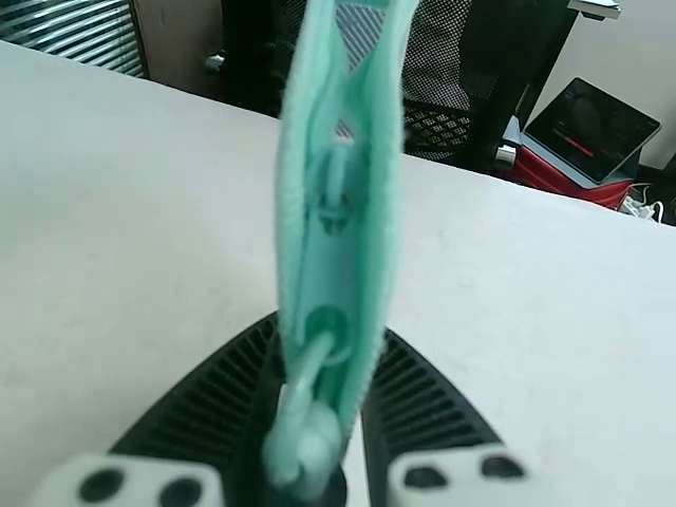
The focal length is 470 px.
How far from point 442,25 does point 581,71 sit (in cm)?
147.3

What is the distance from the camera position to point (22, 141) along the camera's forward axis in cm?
35.9

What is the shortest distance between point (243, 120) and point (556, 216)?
290 mm

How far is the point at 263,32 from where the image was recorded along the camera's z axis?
2.553ft

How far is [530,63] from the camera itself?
64.7 centimetres

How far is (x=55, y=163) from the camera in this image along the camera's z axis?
0.348 meters

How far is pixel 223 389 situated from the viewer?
4.02 inches

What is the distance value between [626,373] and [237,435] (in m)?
0.294

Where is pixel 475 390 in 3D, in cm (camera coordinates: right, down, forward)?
(7.3, 7.9, 27.5)

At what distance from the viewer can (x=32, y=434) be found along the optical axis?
0.217 meters

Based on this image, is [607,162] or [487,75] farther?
[607,162]

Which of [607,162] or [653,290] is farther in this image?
[607,162]

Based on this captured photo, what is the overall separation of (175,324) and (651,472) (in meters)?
0.275

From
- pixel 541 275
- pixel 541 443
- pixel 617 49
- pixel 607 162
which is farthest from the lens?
pixel 617 49

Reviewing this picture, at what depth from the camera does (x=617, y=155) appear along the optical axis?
1.241 metres

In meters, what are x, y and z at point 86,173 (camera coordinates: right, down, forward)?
(-0.190, -0.058, 0.347)

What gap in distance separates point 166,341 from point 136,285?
0.045m

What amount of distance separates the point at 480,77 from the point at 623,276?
42.0cm

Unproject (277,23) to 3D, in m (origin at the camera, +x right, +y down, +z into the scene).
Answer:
(-0.115, -0.370, 0.768)

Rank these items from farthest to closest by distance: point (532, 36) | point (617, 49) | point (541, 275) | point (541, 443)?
point (617, 49) > point (532, 36) > point (541, 275) > point (541, 443)

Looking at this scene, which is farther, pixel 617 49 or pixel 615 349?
pixel 617 49

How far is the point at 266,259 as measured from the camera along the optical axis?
0.319 metres

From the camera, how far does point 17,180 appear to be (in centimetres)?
32.9
